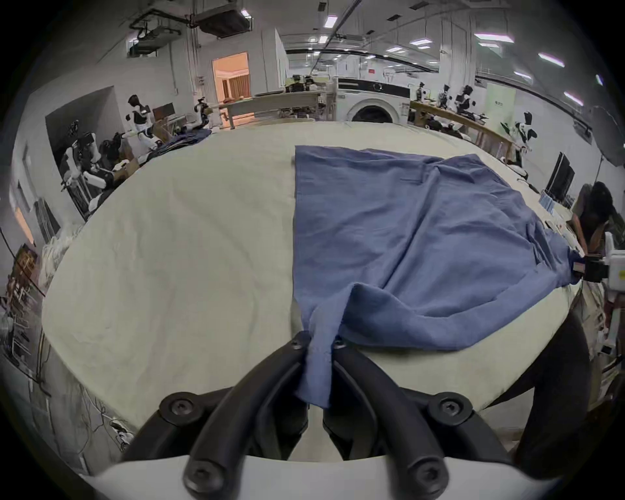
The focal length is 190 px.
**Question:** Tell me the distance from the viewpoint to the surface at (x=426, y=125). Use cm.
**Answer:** Approximately 382 cm.

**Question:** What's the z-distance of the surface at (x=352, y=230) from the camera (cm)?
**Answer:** Approximately 22 cm.

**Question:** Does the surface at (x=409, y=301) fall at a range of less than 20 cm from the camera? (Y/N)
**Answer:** Y.

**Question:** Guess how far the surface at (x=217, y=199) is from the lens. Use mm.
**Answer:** Approximately 277 mm.

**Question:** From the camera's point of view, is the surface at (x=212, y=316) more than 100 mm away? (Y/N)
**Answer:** Y.

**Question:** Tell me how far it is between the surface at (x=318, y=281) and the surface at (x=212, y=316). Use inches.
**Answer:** Approximately 4 in.

